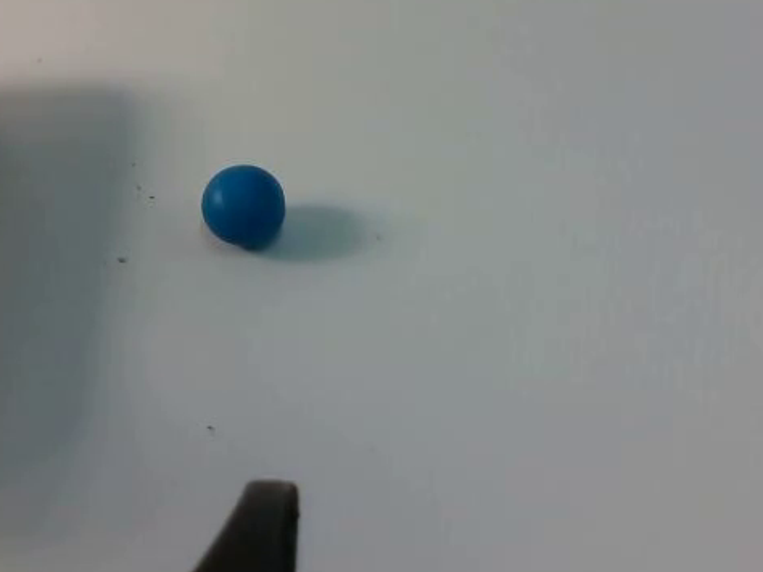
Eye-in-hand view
How wide do my fingers need to spread to hold the ball, in m? Answer: 0.043m
